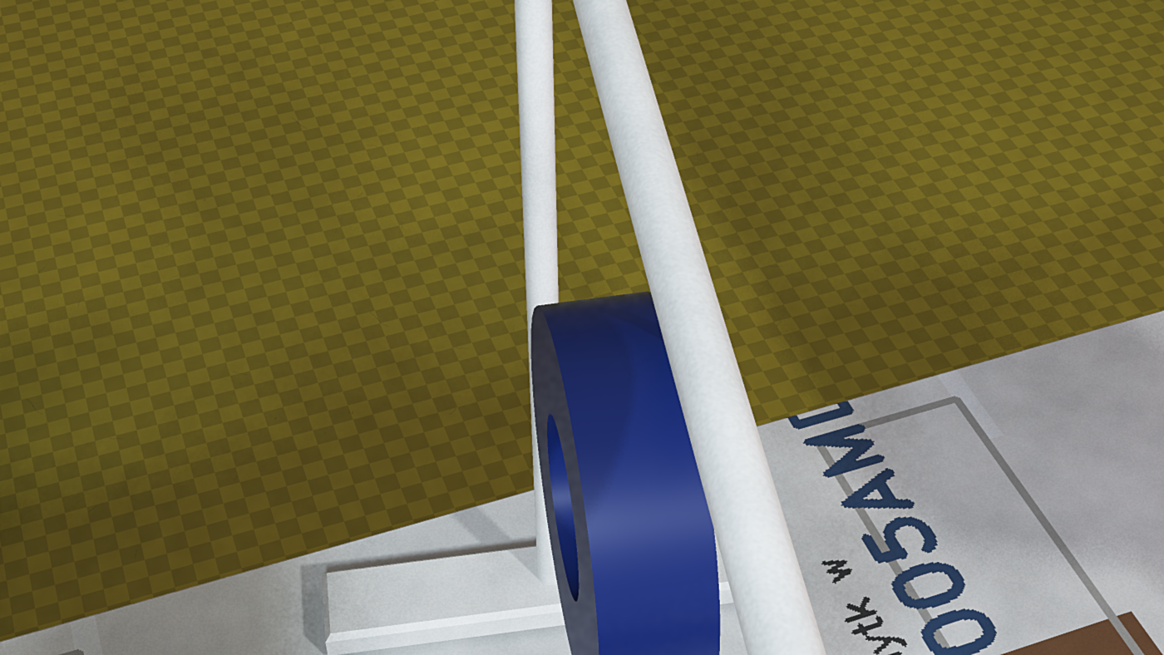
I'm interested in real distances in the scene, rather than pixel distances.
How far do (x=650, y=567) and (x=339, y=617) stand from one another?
0.352 meters

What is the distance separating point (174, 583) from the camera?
1.526m

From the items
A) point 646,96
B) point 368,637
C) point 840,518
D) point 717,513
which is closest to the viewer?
point 717,513

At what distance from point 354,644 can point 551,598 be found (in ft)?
0.228

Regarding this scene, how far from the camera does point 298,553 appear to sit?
1550 millimetres

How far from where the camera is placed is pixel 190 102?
6.650 feet

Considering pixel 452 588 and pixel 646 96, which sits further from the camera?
pixel 452 588

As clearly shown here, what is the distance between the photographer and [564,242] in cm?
184.7

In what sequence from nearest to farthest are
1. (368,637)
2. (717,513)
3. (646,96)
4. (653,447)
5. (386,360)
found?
(717,513)
(653,447)
(646,96)
(368,637)
(386,360)

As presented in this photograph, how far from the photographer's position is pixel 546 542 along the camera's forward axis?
1.910ft

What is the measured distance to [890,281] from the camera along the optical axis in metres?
1.800

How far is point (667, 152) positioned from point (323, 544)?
132.5 centimetres

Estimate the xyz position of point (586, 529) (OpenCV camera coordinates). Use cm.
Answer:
(0.1, 3.0, 25.6)

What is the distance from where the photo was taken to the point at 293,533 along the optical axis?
61.66 inches

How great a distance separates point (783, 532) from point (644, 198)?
6.8cm

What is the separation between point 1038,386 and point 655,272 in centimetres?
45.9

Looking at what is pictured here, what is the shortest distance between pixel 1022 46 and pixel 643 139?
1.923m

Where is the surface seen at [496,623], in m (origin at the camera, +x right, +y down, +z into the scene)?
(-0.030, 0.103, 0.592)

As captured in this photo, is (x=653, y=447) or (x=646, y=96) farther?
(x=646, y=96)

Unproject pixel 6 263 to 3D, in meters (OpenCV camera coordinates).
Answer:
(-0.615, -0.068, 1.828)

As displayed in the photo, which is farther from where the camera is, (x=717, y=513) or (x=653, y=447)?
(x=653, y=447)

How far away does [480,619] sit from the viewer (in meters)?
0.590

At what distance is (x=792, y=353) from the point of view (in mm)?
1725
